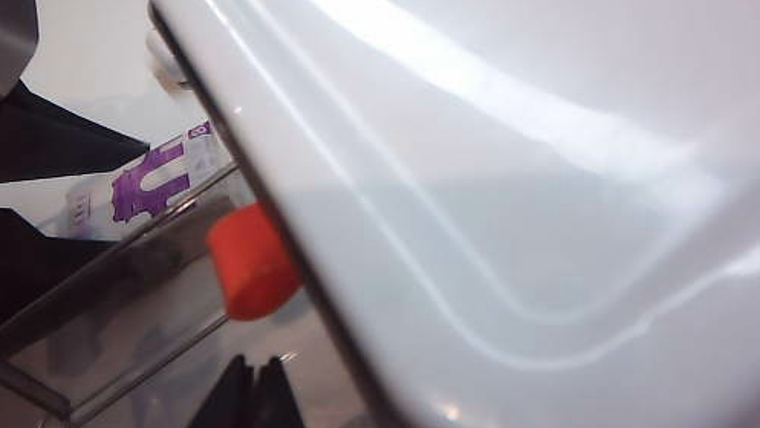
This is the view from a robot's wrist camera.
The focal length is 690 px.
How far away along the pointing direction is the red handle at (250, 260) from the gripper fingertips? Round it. about 1cm
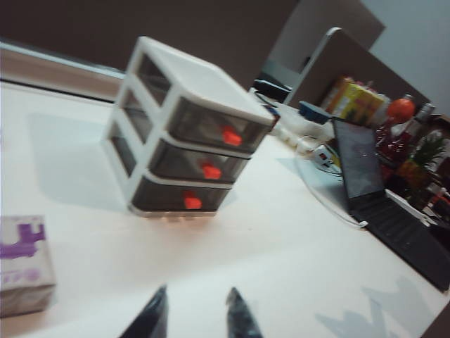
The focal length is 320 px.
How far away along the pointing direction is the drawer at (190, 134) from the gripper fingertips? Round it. about 25cm
